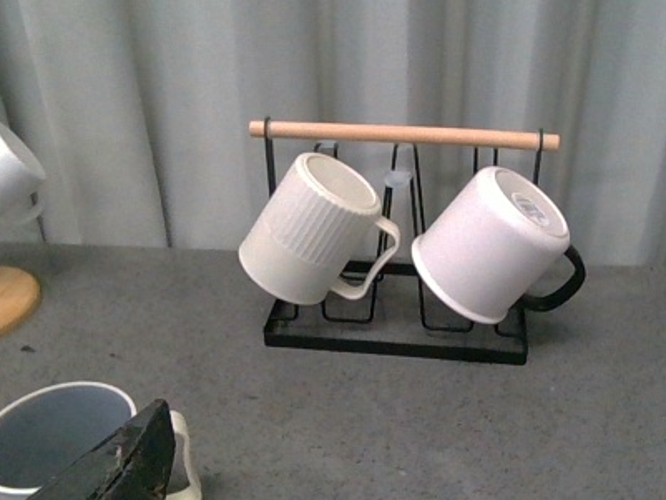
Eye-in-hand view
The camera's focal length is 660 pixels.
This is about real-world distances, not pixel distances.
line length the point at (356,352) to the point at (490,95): 28.5 cm
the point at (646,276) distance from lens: 65.8 cm
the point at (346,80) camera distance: 64.6 cm
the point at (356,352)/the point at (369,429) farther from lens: the point at (356,352)
